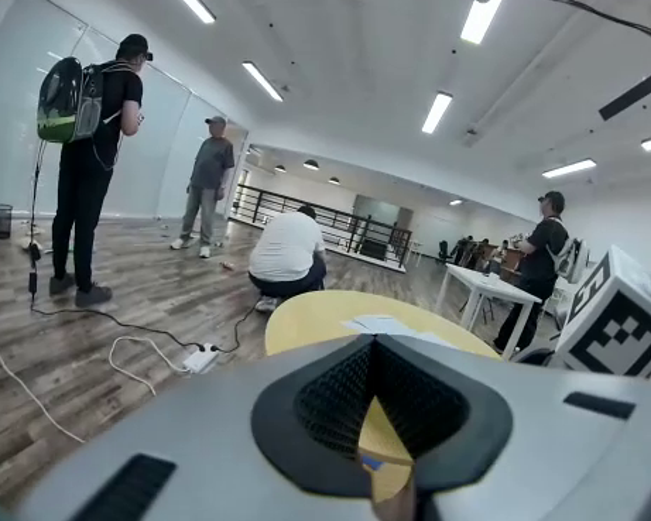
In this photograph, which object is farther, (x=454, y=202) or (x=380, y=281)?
(x=454, y=202)

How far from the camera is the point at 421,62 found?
7.452 ft

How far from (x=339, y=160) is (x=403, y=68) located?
251.1 cm

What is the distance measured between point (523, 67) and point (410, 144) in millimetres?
2947

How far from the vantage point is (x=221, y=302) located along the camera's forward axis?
178.4 cm

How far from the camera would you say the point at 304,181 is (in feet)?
18.908

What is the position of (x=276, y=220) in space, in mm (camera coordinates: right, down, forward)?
(-396, -307, 1696)

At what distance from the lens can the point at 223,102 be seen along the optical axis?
3.832 m

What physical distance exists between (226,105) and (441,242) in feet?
20.108

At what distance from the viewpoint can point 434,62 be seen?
2153 millimetres

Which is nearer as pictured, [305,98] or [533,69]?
[533,69]

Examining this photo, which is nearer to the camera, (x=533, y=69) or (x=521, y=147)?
(x=533, y=69)

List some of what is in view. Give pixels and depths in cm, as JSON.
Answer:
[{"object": "table", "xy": [331, 311], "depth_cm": 54.0}]

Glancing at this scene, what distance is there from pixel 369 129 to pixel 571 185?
208.81 inches

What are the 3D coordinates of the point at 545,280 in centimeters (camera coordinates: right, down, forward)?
(203.1, 25.9, 136.2)

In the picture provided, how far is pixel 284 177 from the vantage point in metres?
5.916

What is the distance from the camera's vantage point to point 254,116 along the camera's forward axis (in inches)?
192.21

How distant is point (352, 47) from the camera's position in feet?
8.239
